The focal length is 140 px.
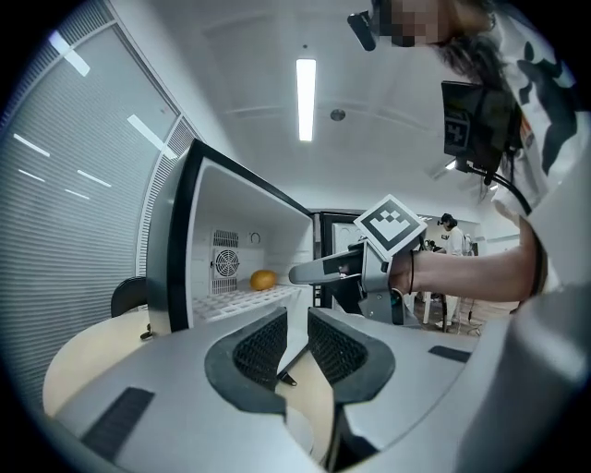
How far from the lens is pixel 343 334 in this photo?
66mm

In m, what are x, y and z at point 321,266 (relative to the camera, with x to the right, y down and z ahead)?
(0.033, 0.039, 0.178)

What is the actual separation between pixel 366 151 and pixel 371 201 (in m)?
1.221

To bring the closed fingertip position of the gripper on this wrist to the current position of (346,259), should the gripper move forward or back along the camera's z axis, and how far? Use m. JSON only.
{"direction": "forward", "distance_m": 0.059}

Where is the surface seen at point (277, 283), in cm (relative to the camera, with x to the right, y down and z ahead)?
(-7.2, 17.4, 50.6)

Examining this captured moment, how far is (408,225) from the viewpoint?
135mm

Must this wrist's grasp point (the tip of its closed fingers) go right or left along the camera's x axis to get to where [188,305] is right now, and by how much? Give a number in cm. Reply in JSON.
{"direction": "left", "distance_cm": 13.7}

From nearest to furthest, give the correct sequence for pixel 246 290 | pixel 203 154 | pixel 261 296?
pixel 203 154 < pixel 261 296 < pixel 246 290

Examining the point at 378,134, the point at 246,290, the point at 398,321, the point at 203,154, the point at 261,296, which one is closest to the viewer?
the point at 398,321

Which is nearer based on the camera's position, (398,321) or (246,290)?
(398,321)

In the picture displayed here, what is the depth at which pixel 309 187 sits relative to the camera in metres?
2.928

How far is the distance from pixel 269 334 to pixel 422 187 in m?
4.595

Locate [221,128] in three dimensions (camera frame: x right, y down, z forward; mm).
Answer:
(-1154, -1657, 1661)

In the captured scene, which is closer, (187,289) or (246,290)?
(187,289)

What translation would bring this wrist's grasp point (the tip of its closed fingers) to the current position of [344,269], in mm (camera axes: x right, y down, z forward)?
(52, -13, 57)

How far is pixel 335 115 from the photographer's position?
1437 mm

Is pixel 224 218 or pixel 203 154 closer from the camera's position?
pixel 203 154

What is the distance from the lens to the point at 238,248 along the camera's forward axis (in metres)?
0.445

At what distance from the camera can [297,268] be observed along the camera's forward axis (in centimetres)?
19.5

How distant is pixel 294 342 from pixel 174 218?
0.452 m

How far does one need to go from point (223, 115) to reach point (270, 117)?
2.742 ft

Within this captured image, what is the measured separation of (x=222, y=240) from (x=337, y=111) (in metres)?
2.059

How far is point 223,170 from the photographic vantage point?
0.610 ft

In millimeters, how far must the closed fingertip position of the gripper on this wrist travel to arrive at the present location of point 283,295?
290

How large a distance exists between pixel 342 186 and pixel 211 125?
266.3cm

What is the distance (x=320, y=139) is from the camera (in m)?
2.640

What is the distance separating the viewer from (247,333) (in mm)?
66
